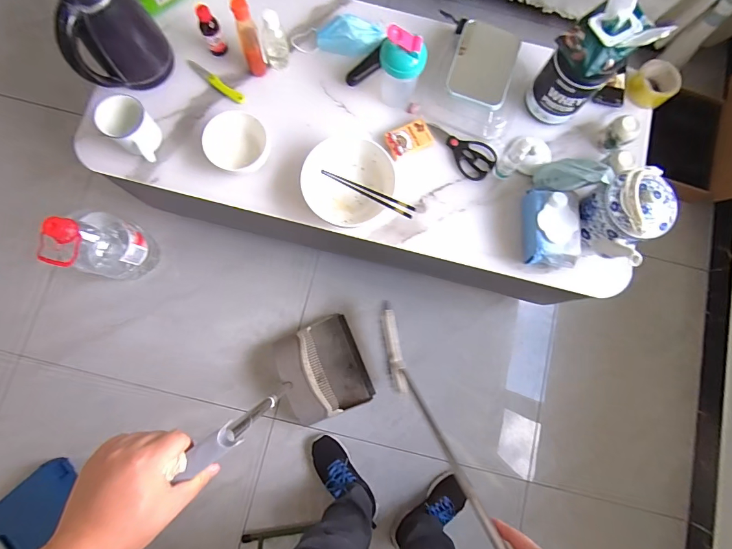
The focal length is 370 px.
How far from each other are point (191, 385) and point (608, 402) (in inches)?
54.18

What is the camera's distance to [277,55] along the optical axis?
2.793 ft

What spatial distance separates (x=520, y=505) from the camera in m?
1.08

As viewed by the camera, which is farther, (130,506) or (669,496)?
(669,496)

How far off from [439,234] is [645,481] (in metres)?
1.07

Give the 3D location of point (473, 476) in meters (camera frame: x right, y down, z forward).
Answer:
(0.318, 0.596, 1.081)

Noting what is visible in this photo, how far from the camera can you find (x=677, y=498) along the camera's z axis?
44.01 inches

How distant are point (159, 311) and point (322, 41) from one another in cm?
91.9

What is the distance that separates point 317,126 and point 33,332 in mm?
1043

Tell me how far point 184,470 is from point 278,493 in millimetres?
903

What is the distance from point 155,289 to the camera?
3.804 feet

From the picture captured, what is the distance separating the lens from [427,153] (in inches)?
33.29

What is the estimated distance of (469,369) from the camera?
1147 millimetres

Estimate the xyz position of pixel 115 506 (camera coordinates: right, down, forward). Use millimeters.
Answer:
(-206, 191, 301)

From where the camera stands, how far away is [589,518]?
3.797 feet

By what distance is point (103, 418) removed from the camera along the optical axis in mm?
1147

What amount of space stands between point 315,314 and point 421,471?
1.841 feet

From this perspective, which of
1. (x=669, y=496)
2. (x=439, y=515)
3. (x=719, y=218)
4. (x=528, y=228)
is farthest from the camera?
(x=719, y=218)

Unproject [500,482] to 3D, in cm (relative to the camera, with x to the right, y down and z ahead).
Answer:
(40.0, 61.9, 109.1)

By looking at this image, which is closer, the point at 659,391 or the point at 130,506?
the point at 130,506

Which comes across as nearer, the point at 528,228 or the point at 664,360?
the point at 528,228

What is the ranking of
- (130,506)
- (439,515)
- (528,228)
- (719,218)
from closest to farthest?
1. (130,506)
2. (528,228)
3. (439,515)
4. (719,218)

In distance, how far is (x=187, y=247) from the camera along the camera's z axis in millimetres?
1171
